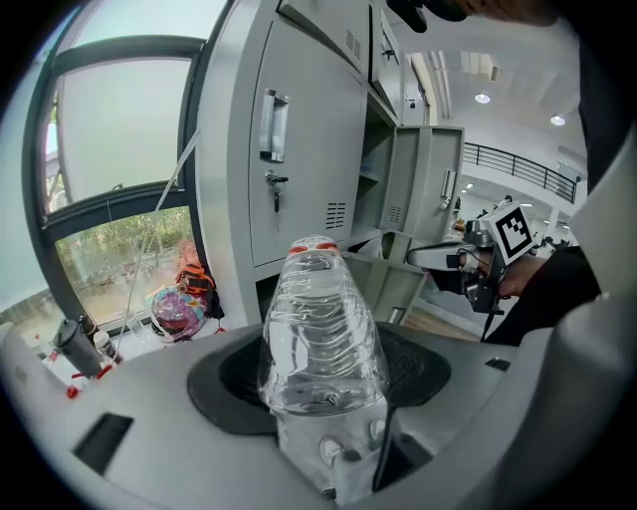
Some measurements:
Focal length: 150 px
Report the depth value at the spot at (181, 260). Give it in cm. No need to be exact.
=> 68 centimetres
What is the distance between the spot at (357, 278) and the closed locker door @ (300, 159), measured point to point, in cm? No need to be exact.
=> 35 centimetres
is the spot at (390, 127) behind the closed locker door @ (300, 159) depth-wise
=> Yes
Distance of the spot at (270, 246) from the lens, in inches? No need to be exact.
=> 10 inches
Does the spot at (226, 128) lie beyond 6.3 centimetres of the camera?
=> Yes
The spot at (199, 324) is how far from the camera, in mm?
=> 616 millimetres
